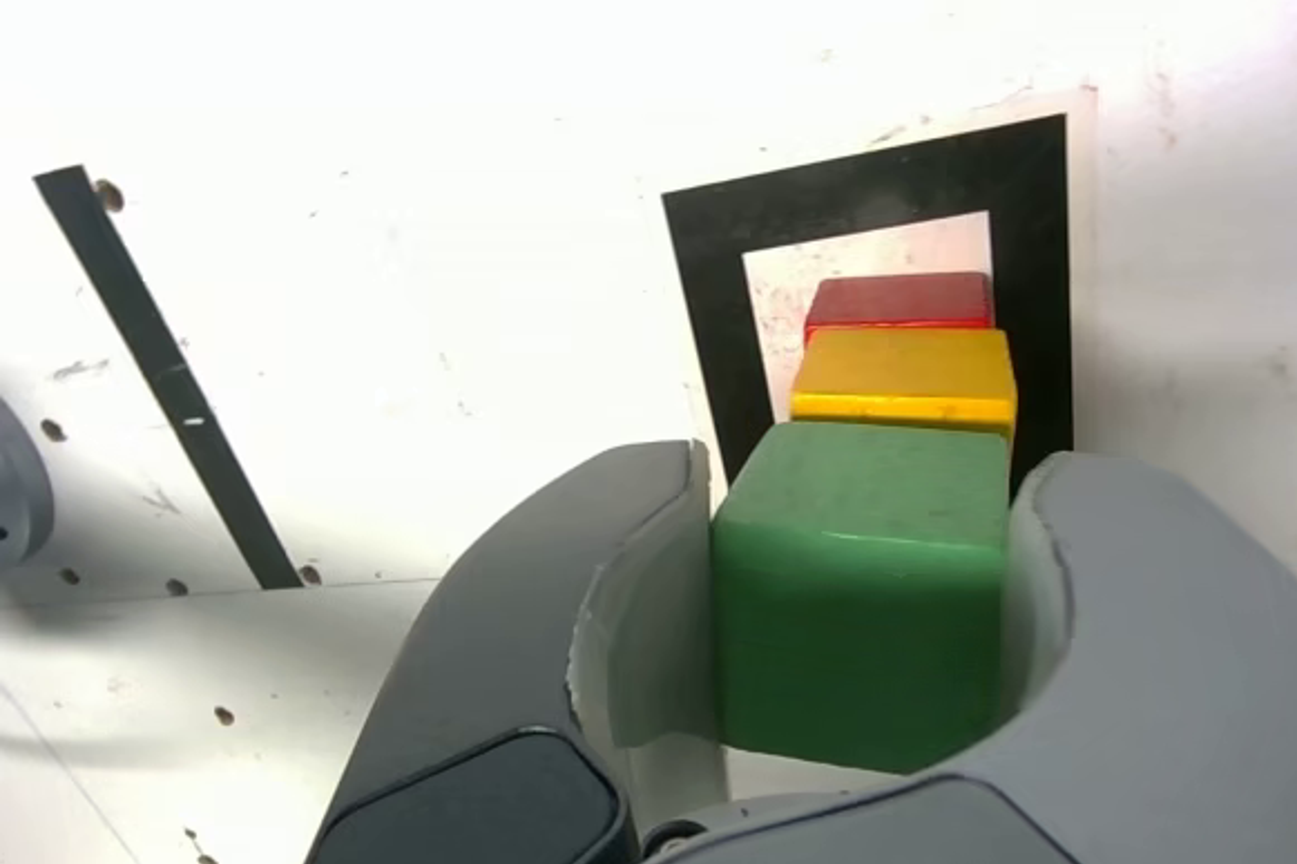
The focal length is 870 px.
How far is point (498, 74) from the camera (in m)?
0.217
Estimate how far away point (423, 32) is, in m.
0.216
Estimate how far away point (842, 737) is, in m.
0.125
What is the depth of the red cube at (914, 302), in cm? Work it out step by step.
Physical size ≈ 4.2 cm
Opposite edges: (808, 312), (990, 295)
Size in pixels = √((990 − 808)² + (312 − 295)²) = 183 px
Distance from the camera = focal length × physical size / size in pixels = 870 × 4.2 / 183 = 20.0 cm
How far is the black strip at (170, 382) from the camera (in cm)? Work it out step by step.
Physical size ≈ 14.9 cm
Opposite edges: (57, 171), (280, 588)
Size in pixels = √((280 − 57)² + (588 − 171)²) = 473 px
Distance from the camera = focal length × physical size / size in pixels = 870 × 14.9 / 473 = 27.4 cm
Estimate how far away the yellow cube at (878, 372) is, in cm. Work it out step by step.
Physical size ≈ 4.0 cm
Opposite edges: (803, 365), (1014, 385)
Size in pixels = √((1014 − 803)² + (385 − 365)²) = 212 px
Distance from the camera = focal length × physical size / size in pixels = 870 × 4.0 / 212 = 16.4 cm
